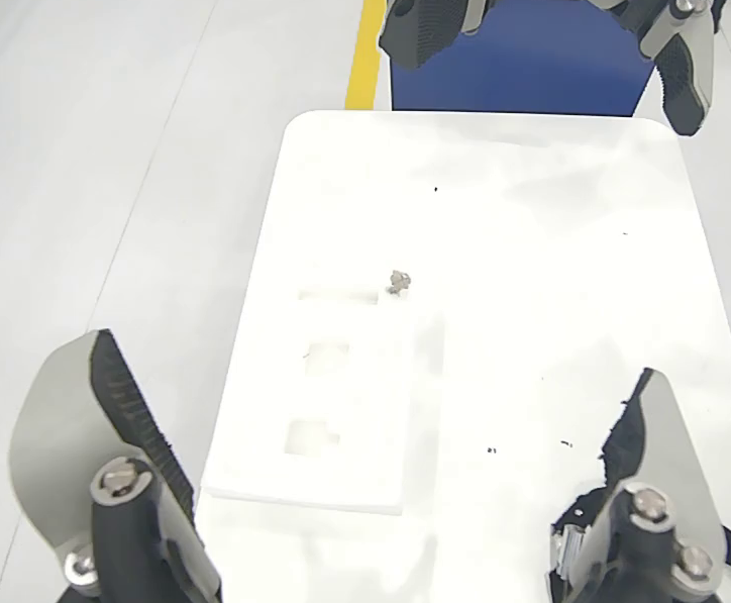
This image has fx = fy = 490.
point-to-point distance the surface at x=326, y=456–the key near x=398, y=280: 221 millimeters
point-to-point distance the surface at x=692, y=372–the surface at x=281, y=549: 492 millimeters
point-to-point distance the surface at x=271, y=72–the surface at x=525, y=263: 1562 millimeters
